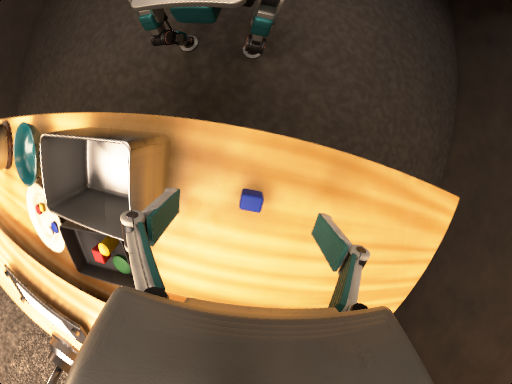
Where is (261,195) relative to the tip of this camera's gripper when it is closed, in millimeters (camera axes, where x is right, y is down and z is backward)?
(12, -18, -34)

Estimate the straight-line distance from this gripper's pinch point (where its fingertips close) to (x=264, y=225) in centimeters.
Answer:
7.0

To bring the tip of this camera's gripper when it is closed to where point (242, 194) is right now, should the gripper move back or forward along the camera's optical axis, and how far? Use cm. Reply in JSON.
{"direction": "forward", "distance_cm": 2.8}

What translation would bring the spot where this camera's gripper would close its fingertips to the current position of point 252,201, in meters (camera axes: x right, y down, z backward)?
(0.002, -0.012, -0.028)

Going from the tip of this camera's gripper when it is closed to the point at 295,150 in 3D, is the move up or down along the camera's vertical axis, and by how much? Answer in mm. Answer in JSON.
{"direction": "up", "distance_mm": 67}

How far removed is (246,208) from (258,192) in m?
0.024

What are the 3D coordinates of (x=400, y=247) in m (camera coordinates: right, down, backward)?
(0.258, 0.099, -0.266)

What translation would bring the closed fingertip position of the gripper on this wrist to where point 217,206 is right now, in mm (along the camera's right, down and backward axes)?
(-40, -4, -54)

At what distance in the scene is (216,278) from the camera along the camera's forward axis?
10.36 inches

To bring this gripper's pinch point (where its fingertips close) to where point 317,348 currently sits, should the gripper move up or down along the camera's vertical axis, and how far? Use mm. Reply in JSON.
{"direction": "down", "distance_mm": 19}

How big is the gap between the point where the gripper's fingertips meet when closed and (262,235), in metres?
0.079

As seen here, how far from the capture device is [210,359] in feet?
0.100

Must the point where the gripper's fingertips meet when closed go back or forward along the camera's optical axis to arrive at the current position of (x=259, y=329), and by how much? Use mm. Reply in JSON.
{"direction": "back", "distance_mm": 130}

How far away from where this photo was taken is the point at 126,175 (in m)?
0.203

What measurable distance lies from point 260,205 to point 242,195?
0.022m

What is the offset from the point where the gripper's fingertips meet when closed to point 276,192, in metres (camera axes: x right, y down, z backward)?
(0.030, -0.021, -0.051)

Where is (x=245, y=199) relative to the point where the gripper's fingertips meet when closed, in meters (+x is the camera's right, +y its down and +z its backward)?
(-0.005, -0.014, -0.027)

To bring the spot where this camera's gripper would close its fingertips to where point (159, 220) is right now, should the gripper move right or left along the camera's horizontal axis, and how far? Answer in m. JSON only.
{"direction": "left", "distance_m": 0.062}

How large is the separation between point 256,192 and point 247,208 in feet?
0.071

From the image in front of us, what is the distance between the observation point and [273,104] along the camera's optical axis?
0.862 m
